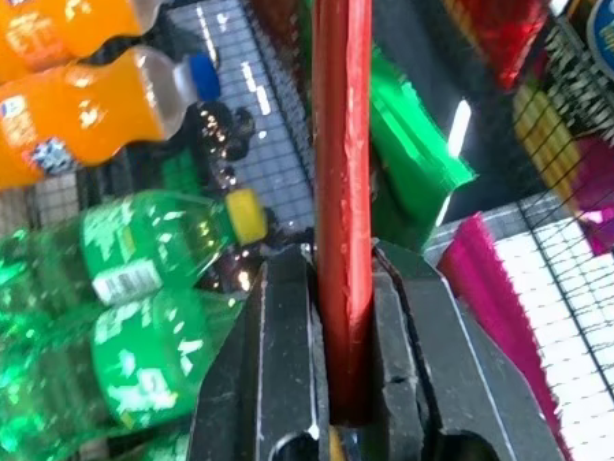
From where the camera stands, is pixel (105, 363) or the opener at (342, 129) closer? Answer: The opener at (342, 129)
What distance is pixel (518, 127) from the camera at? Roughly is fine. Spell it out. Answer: Thirty-seven centimetres
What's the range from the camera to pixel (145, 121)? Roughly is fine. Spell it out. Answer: Thirty-two centimetres
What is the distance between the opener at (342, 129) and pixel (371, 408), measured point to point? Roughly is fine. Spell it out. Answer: Four centimetres
